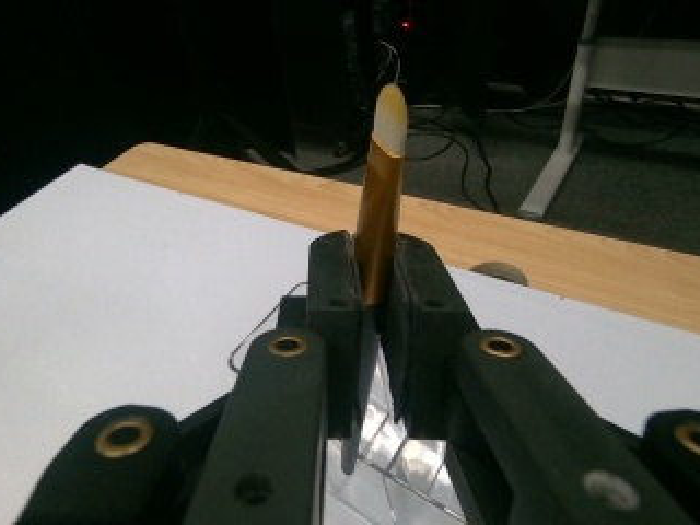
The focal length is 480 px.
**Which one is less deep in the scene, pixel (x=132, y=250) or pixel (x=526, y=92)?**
pixel (x=132, y=250)

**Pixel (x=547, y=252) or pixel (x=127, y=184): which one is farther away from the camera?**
pixel (x=127, y=184)

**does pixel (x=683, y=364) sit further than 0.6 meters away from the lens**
no

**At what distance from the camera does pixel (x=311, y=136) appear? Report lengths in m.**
~1.67 meters

